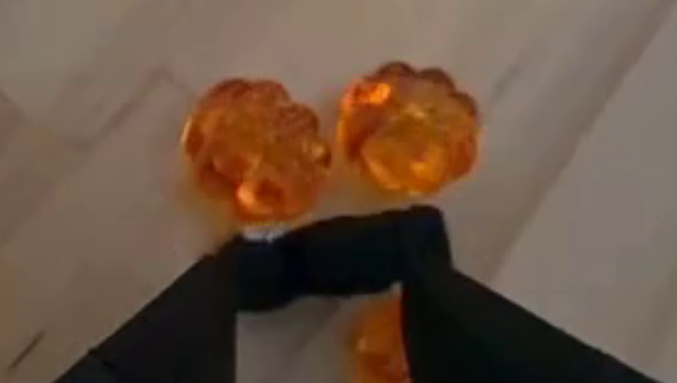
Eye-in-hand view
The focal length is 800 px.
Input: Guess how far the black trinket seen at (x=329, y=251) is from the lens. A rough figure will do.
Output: 5 in
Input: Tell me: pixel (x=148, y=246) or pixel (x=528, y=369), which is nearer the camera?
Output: pixel (x=528, y=369)
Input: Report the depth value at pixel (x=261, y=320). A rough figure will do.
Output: 5 in
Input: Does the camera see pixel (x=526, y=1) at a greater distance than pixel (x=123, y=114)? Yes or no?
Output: yes
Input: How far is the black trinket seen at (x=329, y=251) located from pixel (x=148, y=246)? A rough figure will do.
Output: 1 in
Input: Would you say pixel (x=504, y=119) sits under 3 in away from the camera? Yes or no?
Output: no
